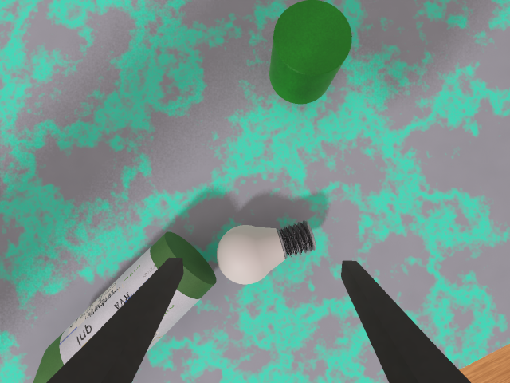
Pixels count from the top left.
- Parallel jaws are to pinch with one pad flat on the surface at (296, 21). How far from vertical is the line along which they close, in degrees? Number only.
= 0
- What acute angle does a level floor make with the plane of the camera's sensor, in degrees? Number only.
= 4
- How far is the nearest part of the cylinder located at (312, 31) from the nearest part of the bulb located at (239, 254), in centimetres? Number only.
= 11
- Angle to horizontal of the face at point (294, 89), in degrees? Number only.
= 90
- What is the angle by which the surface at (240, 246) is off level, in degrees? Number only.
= 25
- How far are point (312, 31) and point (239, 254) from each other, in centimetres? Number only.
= 17
